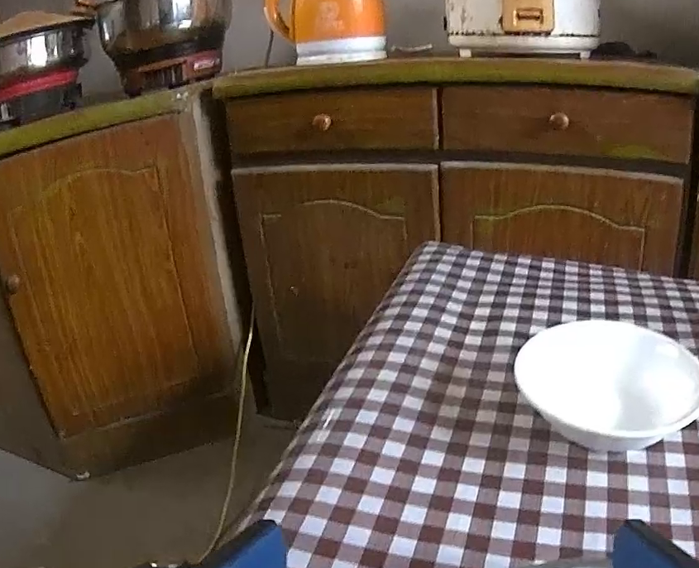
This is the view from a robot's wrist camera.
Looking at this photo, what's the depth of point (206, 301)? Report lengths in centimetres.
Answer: Point (206, 301) sits about 111.6 cm away.
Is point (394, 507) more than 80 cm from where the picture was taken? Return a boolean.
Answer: False
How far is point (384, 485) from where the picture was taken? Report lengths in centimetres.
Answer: Approximately 41.5 cm.
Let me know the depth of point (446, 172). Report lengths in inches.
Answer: Close to 36.1 in.
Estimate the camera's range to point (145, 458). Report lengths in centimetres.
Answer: Looks like 116.5 cm.
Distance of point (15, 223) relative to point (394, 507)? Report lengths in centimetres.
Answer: Best guess: 84.0 cm.
